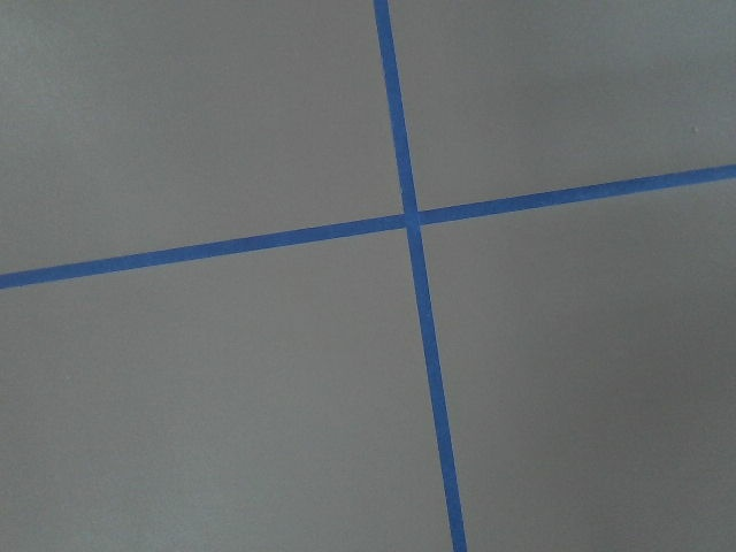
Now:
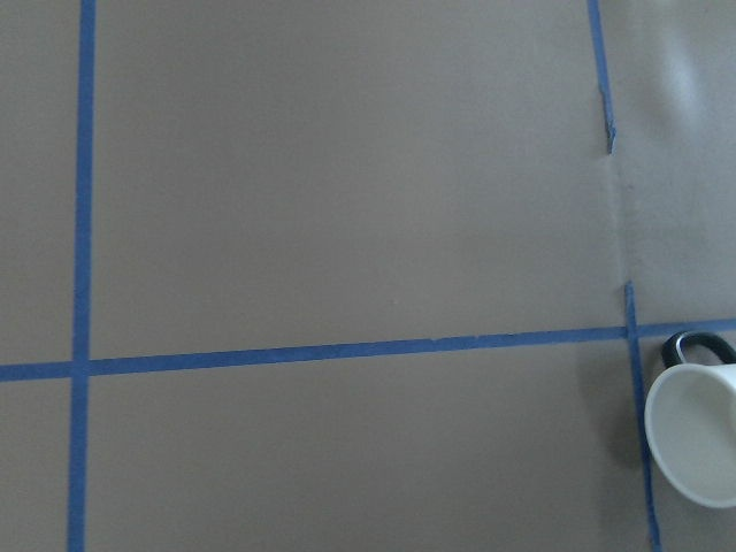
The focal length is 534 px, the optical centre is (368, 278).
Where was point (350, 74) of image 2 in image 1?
out of view
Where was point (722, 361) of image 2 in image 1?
out of view
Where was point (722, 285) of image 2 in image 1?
out of view
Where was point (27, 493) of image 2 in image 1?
[388, 325]
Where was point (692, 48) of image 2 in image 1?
out of view
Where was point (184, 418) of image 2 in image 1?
[506, 255]
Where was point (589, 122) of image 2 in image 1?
out of view
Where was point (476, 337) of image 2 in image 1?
out of view
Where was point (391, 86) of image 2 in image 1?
out of view
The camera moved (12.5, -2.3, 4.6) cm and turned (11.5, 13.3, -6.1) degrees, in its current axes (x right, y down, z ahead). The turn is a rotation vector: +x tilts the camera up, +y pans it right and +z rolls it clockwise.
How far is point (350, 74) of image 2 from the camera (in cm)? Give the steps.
Same point in image 1: out of view, so can't triangulate
Estimated depth ≈ 40.1 cm
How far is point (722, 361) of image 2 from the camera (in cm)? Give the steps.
Same point in image 1: out of view, so can't triangulate
Estimated depth ≈ 42.7 cm
